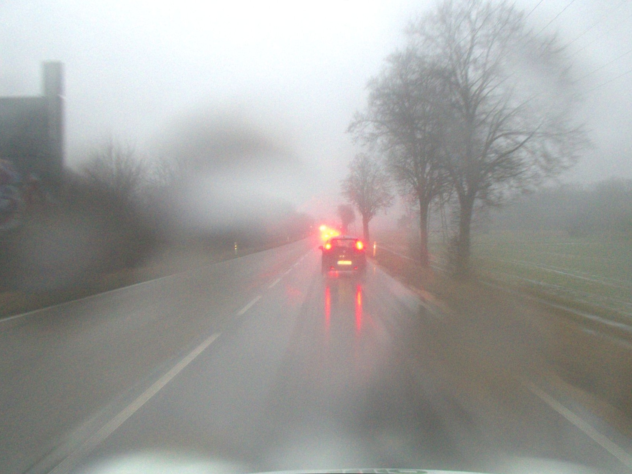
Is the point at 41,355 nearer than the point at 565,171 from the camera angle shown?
Yes

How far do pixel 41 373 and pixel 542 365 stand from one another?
580cm

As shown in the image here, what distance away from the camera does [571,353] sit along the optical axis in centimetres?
835

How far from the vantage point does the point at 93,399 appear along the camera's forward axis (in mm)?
6062

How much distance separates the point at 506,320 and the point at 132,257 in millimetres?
25861

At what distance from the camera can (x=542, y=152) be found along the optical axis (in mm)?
23783

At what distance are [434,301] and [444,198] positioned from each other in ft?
55.5

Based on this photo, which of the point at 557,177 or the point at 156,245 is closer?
the point at 557,177

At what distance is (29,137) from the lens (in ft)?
59.1

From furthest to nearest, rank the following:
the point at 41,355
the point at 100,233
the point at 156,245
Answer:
1. the point at 156,245
2. the point at 100,233
3. the point at 41,355

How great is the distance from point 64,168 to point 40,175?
682mm

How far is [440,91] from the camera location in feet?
77.4

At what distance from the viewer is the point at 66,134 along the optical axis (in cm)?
1798

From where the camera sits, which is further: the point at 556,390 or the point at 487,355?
the point at 487,355

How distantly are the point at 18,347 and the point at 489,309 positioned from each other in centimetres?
840

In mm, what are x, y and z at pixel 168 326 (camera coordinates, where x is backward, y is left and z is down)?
(-10613, 2425, 1404)

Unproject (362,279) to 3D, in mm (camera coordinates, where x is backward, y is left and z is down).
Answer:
(-22388, -1652, 1441)

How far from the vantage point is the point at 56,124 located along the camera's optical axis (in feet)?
58.7

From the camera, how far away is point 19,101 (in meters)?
18.0

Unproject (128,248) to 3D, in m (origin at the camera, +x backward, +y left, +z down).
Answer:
(-33.56, 9.73, 0.56)

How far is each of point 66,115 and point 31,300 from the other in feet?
20.3

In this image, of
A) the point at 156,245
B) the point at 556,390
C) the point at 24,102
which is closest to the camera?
the point at 556,390

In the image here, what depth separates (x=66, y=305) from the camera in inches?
540
